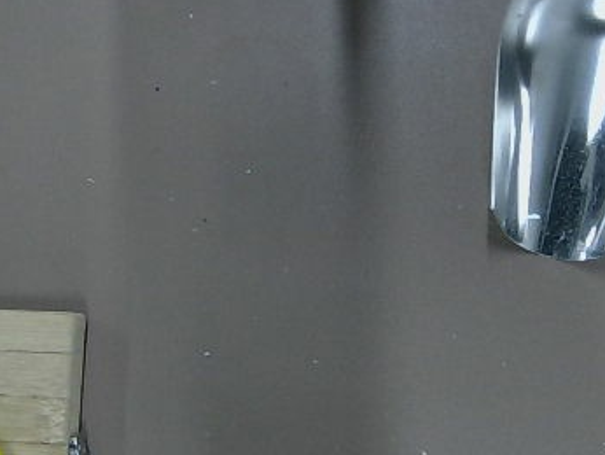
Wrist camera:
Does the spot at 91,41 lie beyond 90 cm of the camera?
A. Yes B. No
B. No

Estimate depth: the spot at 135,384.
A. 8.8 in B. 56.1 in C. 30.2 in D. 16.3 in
D. 16.3 in

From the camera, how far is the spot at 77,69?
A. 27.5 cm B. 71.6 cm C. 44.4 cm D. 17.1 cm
C. 44.4 cm

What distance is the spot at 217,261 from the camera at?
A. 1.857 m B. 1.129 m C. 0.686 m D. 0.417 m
D. 0.417 m

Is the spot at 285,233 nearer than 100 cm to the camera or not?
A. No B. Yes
B. Yes

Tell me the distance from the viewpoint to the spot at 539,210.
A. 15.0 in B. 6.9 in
A. 15.0 in

